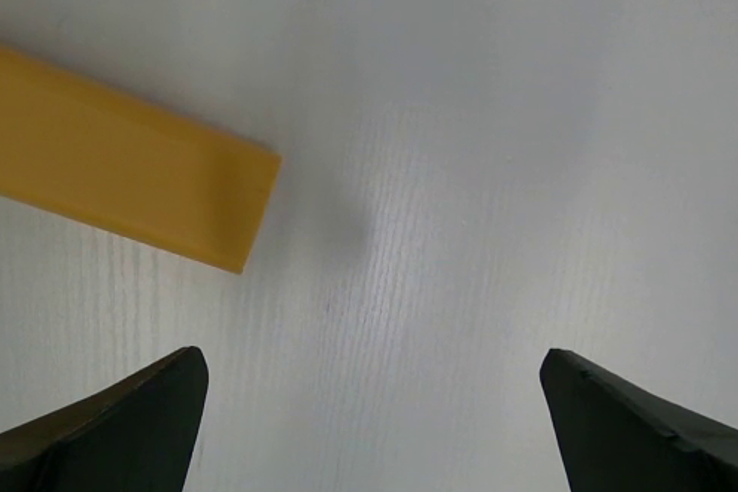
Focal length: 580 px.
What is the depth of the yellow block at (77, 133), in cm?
22.0
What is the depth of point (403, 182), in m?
0.264
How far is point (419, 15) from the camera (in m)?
0.247
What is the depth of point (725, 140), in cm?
29.1
